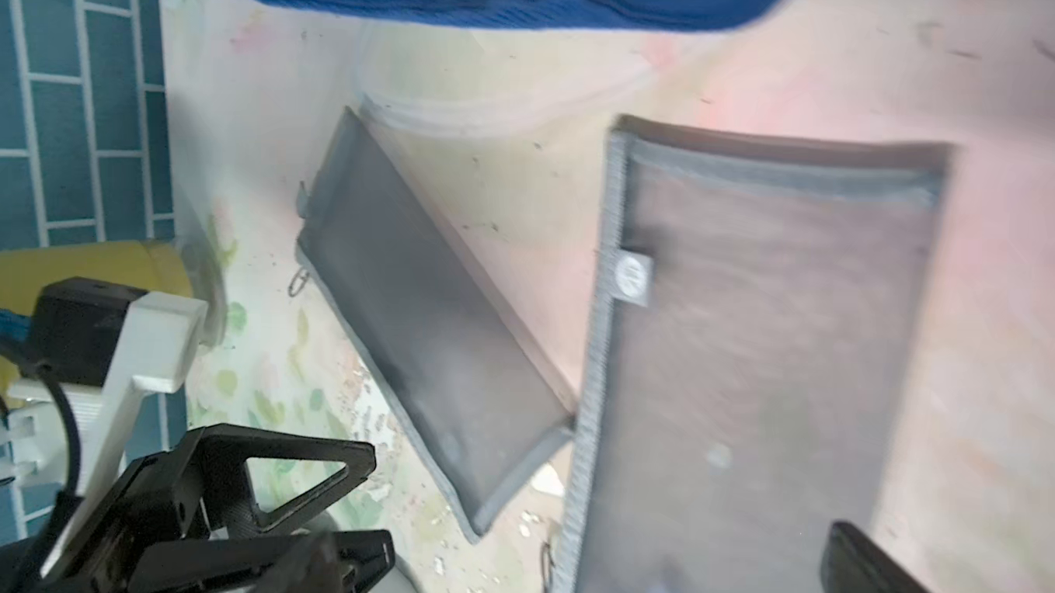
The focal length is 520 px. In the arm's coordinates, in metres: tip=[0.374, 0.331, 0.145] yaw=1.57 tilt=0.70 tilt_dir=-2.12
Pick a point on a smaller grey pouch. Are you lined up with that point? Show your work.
Smaller grey pouch: pixel (436, 316)
Where the gripper would land, going straight down: (769, 356)
Offset right in the image ≈ -0.187 m
Offset up in the image ≈ -0.013 m (measured in the arm's xy plane; from this camera angle, the point appears above the landing spot)
Image right, in the arm's axes = (cos(yaw), sin(yaw)) = (cos(1.57), sin(1.57)) = (0.001, 1.000)
Image up, in the arm's axes = (-sin(yaw), cos(yaw)) = (-1.000, 0.001)
Move = offset right × image right + offset up × image up = -0.187 × (0.001, 1.000) + (-0.013) × (-1.000, 0.001) = (0.013, -0.187) m
Goal = tip + move = (0.374, 0.331) + (0.013, -0.187) = (0.387, 0.144) m
Length of the move = √(0.013² + (-0.187)²) = 0.187 m
Lined up (within 0.02 m)? 0.187 ≥ 0.02, so no
